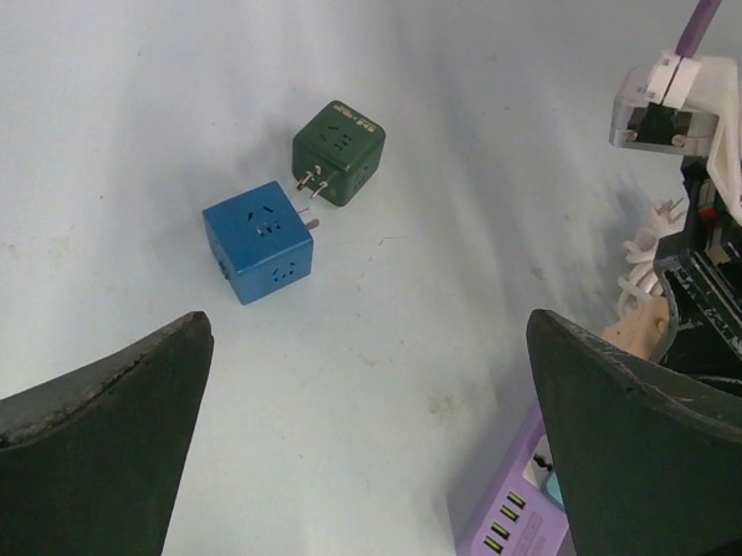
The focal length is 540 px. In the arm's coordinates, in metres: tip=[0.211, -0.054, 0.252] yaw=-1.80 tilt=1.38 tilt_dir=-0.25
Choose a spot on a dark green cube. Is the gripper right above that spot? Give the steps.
Dark green cube: at (339, 152)
Going straight down, the gripper lands at: (322, 455)
Error right in the image ≈ 0.000 m
Error up in the image ≈ 0.216 m
Image right, in the arm's axes = (cos(yaw), sin(yaw)) = (cos(-1.80), sin(-1.80)) = (-0.227, -0.974)
Image up, in the arm's axes = (-sin(yaw), cos(yaw)) = (0.974, -0.227)
Move = error right * image right + error up * image up = 0.000 * (-0.227, -0.974) + 0.216 * (0.974, -0.227) = (0.210, -0.049) m
Target = tip + move = (0.211, -0.054) + (0.210, -0.049) = (0.421, -0.103) m
Distance to move = sqrt(0.210^2 + (-0.049)^2) = 0.216 m
Lined up (within 0.02 m)? 0.216 >= 0.02, so no
